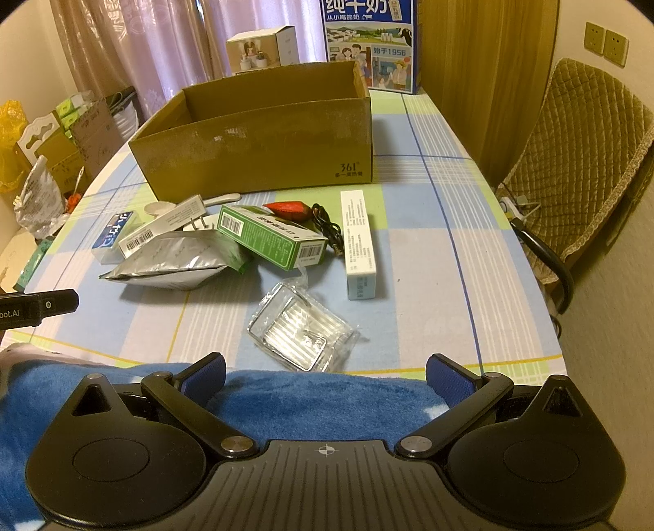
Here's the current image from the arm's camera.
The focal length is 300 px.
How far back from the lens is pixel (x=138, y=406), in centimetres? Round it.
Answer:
7 cm
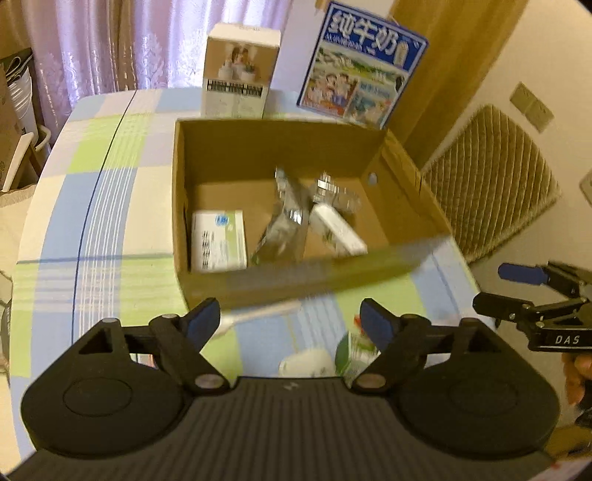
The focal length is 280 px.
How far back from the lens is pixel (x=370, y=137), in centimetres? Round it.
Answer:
42 cm
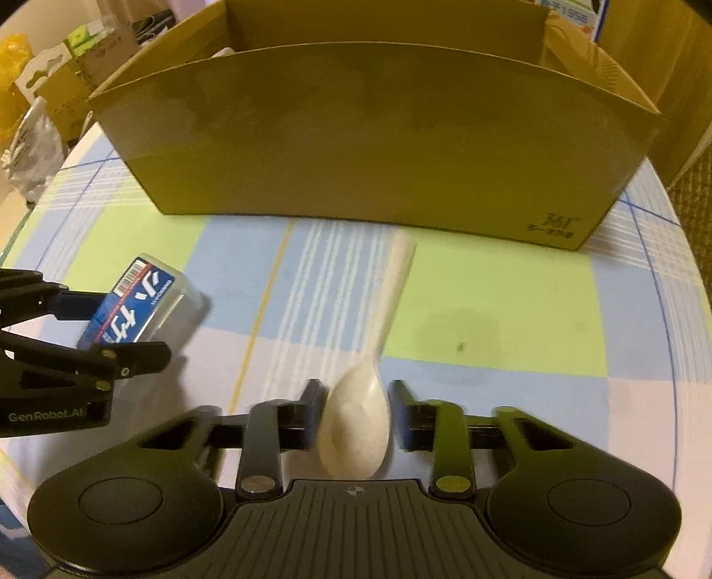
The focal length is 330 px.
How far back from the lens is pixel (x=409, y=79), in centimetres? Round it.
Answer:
12 cm
